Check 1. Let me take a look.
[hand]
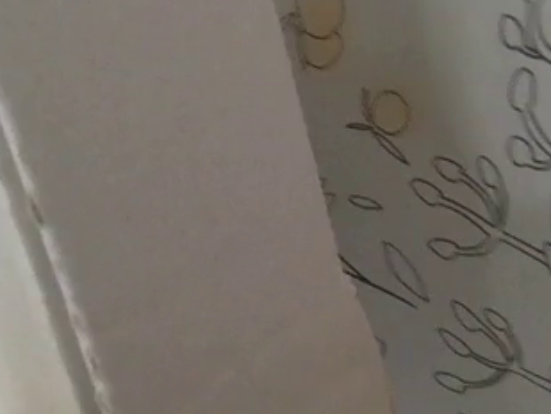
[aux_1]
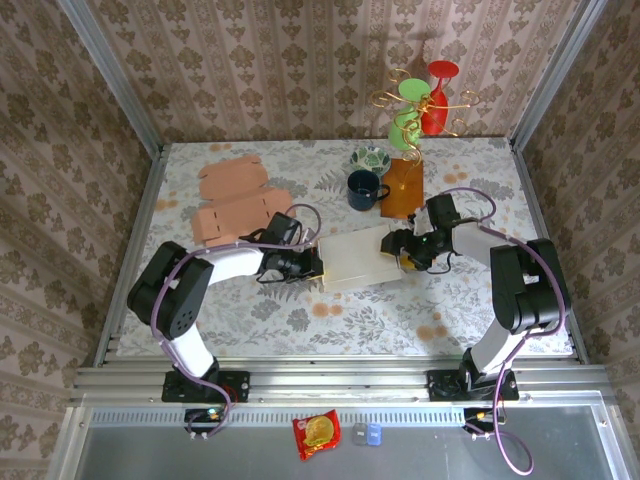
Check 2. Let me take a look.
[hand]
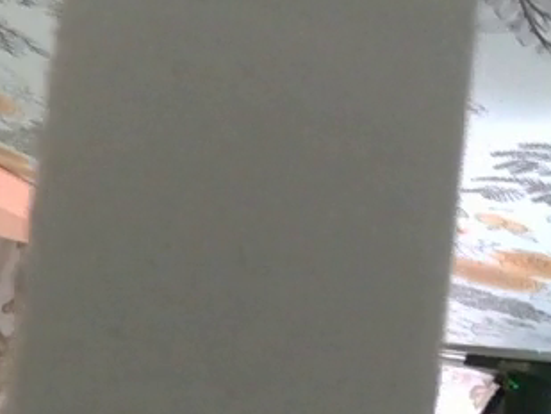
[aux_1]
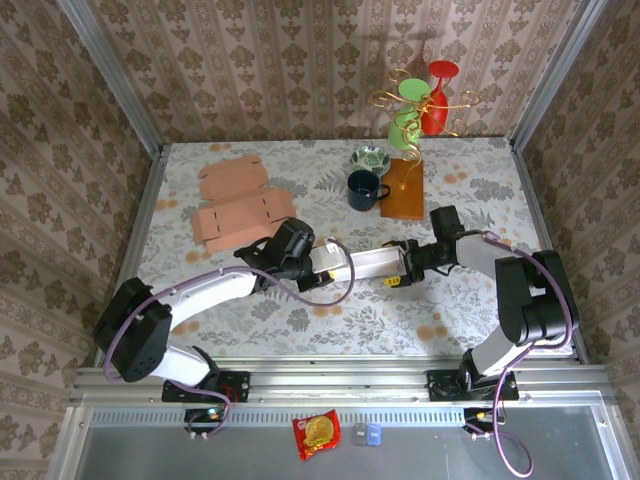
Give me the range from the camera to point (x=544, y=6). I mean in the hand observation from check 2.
Approximately 0.087 metres.
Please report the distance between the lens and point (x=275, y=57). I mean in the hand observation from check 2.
About 0.053 metres.
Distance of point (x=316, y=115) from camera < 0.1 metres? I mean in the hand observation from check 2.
yes
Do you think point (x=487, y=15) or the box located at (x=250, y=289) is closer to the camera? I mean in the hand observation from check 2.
The box located at (x=250, y=289) is closer to the camera.
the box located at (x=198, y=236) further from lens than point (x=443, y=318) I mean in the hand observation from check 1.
no
